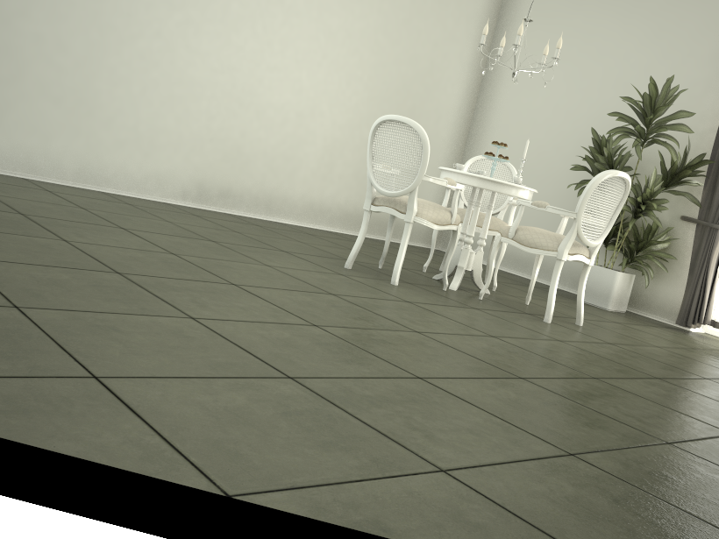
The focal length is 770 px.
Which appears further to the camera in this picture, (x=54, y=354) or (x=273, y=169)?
(x=273, y=169)

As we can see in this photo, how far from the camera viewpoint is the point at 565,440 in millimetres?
2441

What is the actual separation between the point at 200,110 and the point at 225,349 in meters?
4.48

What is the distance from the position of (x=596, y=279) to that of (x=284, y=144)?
3.09 m

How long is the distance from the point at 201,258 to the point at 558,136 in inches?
201

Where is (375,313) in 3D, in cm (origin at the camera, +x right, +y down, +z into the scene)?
(8, 21, 379)

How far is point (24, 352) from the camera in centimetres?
195

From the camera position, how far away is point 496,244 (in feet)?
17.4

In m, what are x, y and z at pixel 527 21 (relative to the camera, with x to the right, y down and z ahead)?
(1.22, -1.80, 5.51)

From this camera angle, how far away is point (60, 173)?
232 inches

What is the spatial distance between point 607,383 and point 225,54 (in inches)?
175

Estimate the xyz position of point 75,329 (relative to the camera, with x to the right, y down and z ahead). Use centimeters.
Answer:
(-82, 17, 225)

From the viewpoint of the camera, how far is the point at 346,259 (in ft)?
18.7

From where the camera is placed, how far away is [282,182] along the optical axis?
7.32 m

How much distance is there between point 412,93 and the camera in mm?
8150

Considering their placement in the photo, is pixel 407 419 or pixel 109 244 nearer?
pixel 407 419

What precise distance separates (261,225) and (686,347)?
11.3 feet

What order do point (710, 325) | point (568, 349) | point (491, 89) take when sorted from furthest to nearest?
point (491, 89)
point (710, 325)
point (568, 349)

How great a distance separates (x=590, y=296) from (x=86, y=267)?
5.00m

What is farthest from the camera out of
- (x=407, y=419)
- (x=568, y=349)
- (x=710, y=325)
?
(x=710, y=325)

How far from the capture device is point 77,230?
396cm

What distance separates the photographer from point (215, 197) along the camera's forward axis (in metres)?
6.87

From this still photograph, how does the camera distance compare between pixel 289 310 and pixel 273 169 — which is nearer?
pixel 289 310
